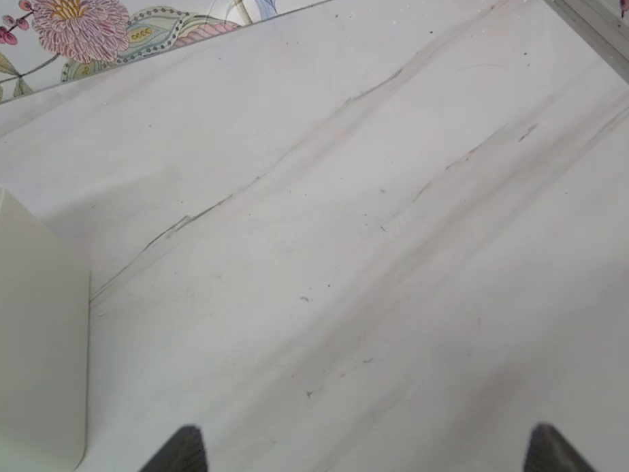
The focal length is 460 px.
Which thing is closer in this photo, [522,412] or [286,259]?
[522,412]

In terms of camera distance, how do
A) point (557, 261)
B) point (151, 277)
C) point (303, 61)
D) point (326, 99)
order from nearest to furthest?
point (557, 261) < point (151, 277) < point (326, 99) < point (303, 61)

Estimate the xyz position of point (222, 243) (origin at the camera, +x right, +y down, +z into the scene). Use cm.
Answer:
(-5.2, 0.3, 27.5)

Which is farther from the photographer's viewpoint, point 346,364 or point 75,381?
point 75,381

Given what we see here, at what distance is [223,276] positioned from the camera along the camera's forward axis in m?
0.261

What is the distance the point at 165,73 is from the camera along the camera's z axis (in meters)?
0.411

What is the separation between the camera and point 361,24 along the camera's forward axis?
0.373 meters

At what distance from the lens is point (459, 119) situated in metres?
0.277

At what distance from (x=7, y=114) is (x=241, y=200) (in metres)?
0.293

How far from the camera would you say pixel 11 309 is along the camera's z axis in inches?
8.38

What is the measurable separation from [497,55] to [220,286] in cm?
23.4

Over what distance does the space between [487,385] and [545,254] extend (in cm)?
6.7

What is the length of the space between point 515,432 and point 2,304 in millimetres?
213

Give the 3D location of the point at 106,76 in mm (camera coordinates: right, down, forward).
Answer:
(-192, -141, 439)

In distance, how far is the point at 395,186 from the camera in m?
0.261

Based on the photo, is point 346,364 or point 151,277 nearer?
point 346,364

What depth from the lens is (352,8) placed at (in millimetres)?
393

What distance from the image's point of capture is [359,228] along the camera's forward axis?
0.252 meters

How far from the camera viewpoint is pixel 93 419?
0.770ft

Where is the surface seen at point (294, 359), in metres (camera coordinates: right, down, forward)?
(-0.008, 0.053, 0.220)

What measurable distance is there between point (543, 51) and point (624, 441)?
0.766ft

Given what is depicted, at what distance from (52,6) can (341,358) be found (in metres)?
0.442

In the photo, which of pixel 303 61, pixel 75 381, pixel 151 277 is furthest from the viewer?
pixel 303 61
